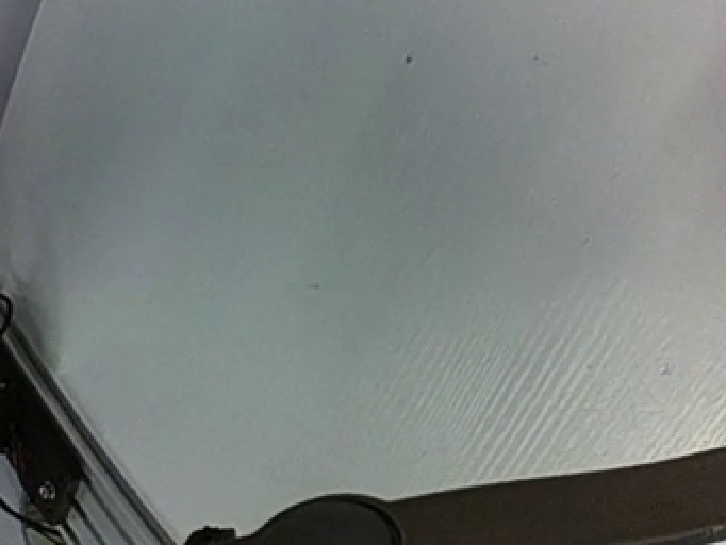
Quick one: the spot at column 380, row 3 or the spot at column 718, row 492, which is farther out from the camera?
Answer:
the spot at column 380, row 3
Can you tell how far the spot at column 454, row 407 is from the camera? A rough figure will do.
Answer:
32 cm
Calculate the distance from the spot at column 380, row 3 to the spot at column 288, row 192. A rough figure will do.
Answer:
11 cm
How far does the spot at column 429, row 296 lie from the point of view of this shot? A rough figure will do.
Answer:
33 cm
distance camera the spot at column 541, row 96
A rough figure will do.
Answer:
29 cm
need distance the spot at column 541, row 96 to the spot at column 454, row 407
A rough figure will do.
Answer:
14 cm
the depth at the spot at column 209, row 386? A rough figure will do.
Answer:
42 cm
Estimate the camera's range to the spot at column 288, row 192. A rough figure will do.
Answer:
37 cm
